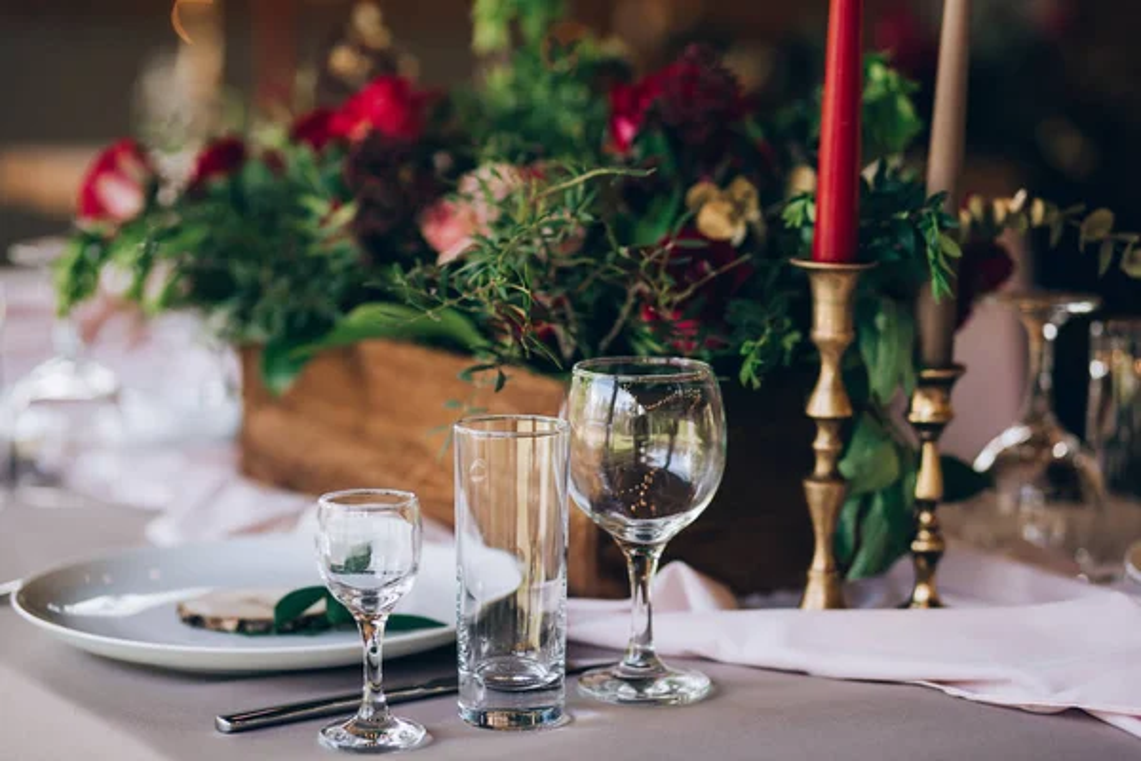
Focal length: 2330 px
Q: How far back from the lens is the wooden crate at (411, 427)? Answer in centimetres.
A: I'd estimate 153.5 cm.
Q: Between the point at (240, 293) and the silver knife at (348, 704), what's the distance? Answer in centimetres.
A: approx 61.3 cm
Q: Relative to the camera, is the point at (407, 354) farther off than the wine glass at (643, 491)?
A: yes
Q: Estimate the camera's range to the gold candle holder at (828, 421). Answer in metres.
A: Looks like 1.277 m.
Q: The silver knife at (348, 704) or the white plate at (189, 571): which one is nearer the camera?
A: The silver knife, it seems.
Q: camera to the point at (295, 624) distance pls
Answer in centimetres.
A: Approximately 126.6 cm.
